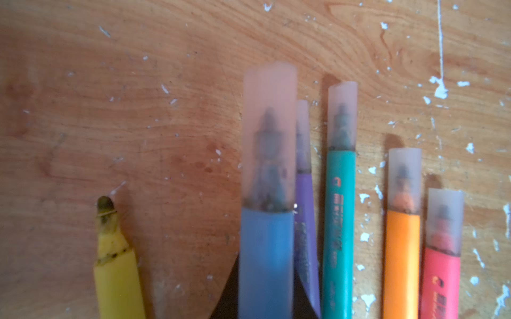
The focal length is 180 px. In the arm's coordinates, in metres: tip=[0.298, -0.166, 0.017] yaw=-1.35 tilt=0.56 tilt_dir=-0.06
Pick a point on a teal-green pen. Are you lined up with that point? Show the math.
Teal-green pen: pixel (341, 140)
Where the gripper would land: (256, 252)
Error right in the image ~ 0.045 m
Error up in the image ~ 0.059 m
Image right, in the arm's axes = (cos(yaw), sin(yaw)) = (cos(-1.35), sin(-1.35)) = (0.219, -0.976)
Image up, in the arm's axes = (-sin(yaw), cos(yaw)) = (0.976, 0.219)
Move = error right * image right + error up * image up = 0.045 * (0.219, -0.976) + 0.059 * (0.976, 0.219) = (0.067, -0.031) m
Goal = tip + move = (0.298, -0.166) + (0.067, -0.031) = (0.365, -0.197) m
Length of the move = sqrt(0.067**2 + (-0.031)**2) = 0.074 m
Lined up (within 0.02 m)? 0.074 >= 0.02, so no
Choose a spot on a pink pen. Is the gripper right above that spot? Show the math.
Pink pen: pixel (444, 223)
Where the gripper would land: (256, 252)
Error right in the image ~ 0.115 m
Error up in the image ~ 0.012 m
Image right, in the arm's axes = (cos(yaw), sin(yaw)) = (cos(-1.35), sin(-1.35)) = (0.219, -0.976)
Image up, in the arm's axes = (-sin(yaw), cos(yaw)) = (0.976, 0.219)
Move = error right * image right + error up * image up = 0.115 * (0.219, -0.976) + 0.012 * (0.976, 0.219) = (0.037, -0.110) m
Goal = tip + move = (0.298, -0.166) + (0.037, -0.110) = (0.335, -0.276) m
Length of the move = sqrt(0.037**2 + (-0.110)**2) = 0.116 m
Lined up (within 0.02 m)? 0.116 >= 0.02, so no
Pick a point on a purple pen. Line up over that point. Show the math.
Purple pen: pixel (306, 247)
Where the gripper would land: (256, 252)
Error right in the image ~ 0.023 m
Error up in the image ~ 0.006 m
Image right, in the arm's axes = (cos(yaw), sin(yaw)) = (cos(-1.35), sin(-1.35)) = (0.219, -0.976)
Image up, in the arm's axes = (-sin(yaw), cos(yaw)) = (0.976, 0.219)
Move = error right * image right + error up * image up = 0.023 * (0.219, -0.976) + 0.006 * (0.976, 0.219) = (0.011, -0.021) m
Goal = tip + move = (0.298, -0.166) + (0.011, -0.021) = (0.309, -0.187) m
Length of the move = sqrt(0.011**2 + (-0.021)**2) = 0.024 m
Lined up already (within 0.02 m)? 0.024 >= 0.02, so no
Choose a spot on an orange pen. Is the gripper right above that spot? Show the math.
Orange pen: pixel (403, 218)
Where the gripper would land: (256, 252)
Error right in the image ~ 0.085 m
Error up in the image ~ 0.016 m
Image right, in the arm's axes = (cos(yaw), sin(yaw)) = (cos(-1.35), sin(-1.35)) = (0.219, -0.976)
Image up, in the arm's axes = (-sin(yaw), cos(yaw)) = (0.976, 0.219)
Move = error right * image right + error up * image up = 0.085 * (0.219, -0.976) + 0.016 * (0.976, 0.219) = (0.034, -0.079) m
Goal = tip + move = (0.298, -0.166) + (0.034, -0.079) = (0.332, -0.245) m
Length of the move = sqrt(0.034**2 + (-0.079)**2) = 0.086 m
Lined up (within 0.02 m)? 0.086 >= 0.02, so no
